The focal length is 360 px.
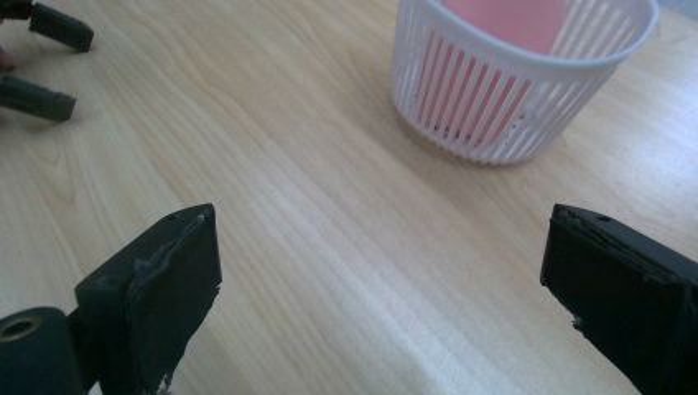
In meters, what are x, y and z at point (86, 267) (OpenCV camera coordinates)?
(-0.154, 0.041, 0.208)

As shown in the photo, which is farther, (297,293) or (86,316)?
(297,293)

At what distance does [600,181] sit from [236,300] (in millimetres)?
239

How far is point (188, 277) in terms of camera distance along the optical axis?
0.07 metres

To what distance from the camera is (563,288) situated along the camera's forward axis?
84 mm

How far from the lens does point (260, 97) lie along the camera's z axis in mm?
279

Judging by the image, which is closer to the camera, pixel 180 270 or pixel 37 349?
pixel 37 349

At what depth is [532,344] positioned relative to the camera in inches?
7.15

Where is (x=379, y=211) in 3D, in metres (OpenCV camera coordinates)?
(0.019, 0.009, 0.224)

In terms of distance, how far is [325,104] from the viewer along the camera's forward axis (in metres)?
0.27

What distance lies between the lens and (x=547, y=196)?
0.23 meters

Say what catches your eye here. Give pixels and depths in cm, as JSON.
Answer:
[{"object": "basket", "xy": [512, 84], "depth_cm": 17.2}]

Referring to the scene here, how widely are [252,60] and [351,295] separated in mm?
218

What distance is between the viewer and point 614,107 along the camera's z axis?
0.874 feet

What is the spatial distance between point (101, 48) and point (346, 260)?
299 mm

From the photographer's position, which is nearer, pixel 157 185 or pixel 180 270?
pixel 180 270

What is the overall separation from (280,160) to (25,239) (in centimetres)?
16.3

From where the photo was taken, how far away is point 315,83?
0.29m
